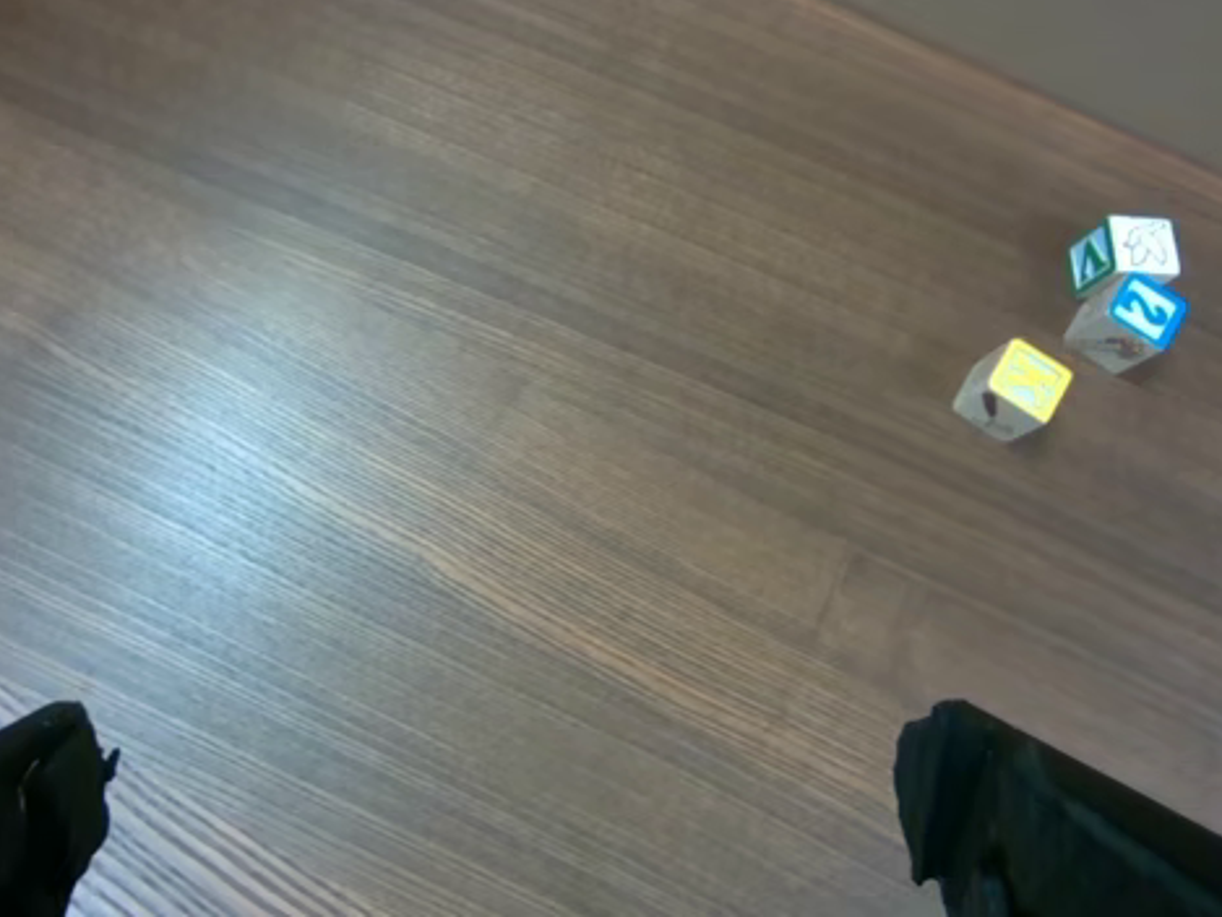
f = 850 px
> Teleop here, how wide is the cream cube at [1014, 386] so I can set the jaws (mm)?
Looks like 38 millimetres.
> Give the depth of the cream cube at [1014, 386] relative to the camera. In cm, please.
The depth is 37.1 centimetres.
